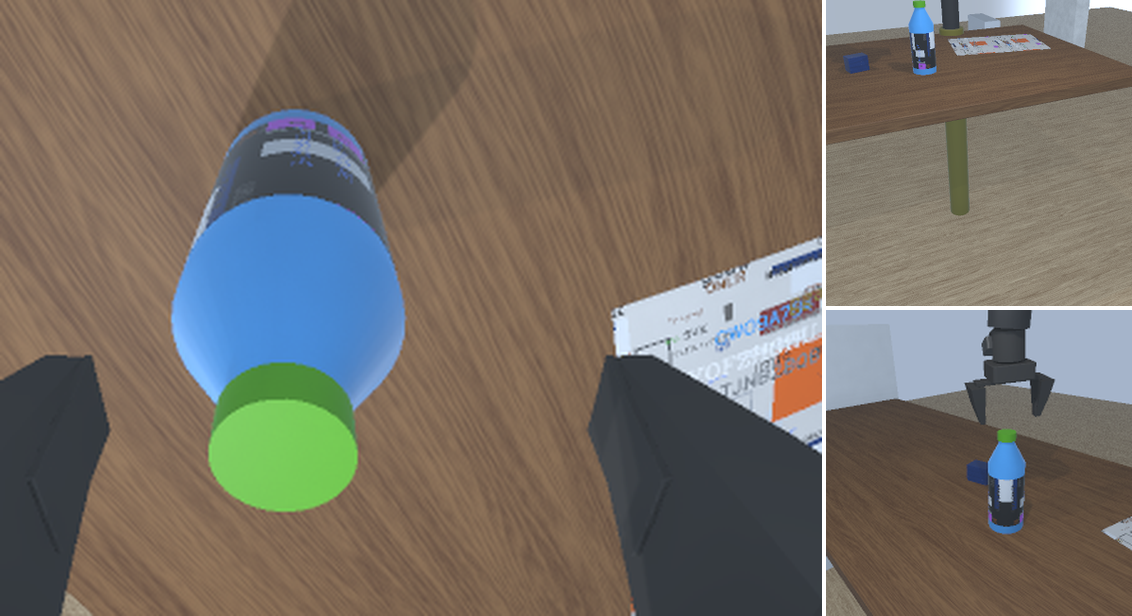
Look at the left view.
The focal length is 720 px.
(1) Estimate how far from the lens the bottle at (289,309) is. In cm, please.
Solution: 15.7 cm.
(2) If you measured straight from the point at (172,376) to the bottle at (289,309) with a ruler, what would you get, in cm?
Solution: 19.6 cm.
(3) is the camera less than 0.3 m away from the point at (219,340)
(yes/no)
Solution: Yes.
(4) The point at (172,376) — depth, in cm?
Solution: 32.9 cm.
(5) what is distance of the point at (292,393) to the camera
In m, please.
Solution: 0.135 m.
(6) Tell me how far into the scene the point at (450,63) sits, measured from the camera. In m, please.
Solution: 0.277 m.
